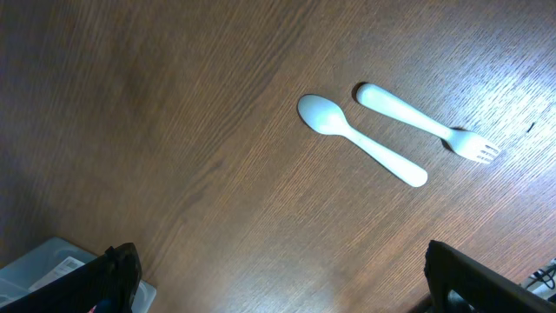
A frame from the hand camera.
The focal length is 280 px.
Only counting the approach direction, the spoon located at (321, 113) is forward of the fingertip plane by 8.0 in.
In the pointing direction, the distance still to close between the jaws and the fork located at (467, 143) is 7.3 in.
With respect to the gripper tips, the lateral displacement of the fork is 7.5 in to the right.
The spoon located at (321, 113) lies to the gripper's right.
